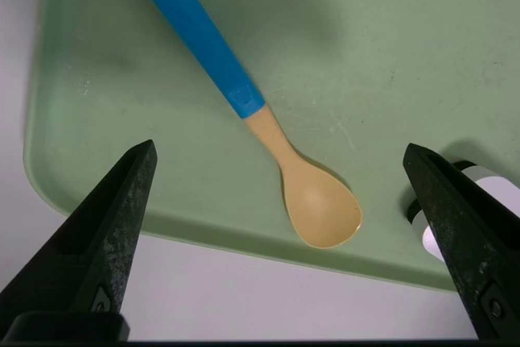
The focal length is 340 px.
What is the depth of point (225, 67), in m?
0.15
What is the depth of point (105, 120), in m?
0.17
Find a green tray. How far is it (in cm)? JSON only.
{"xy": [432, 60], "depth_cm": 17.8}
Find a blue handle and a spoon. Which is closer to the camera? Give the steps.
Blue handle: at (218, 63), depth ≈ 14.5 cm
Spoon: at (323, 208), depth ≈ 20.6 cm
Depths: 14.5 < 20.6
Closer to the camera: blue handle
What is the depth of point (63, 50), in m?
0.15
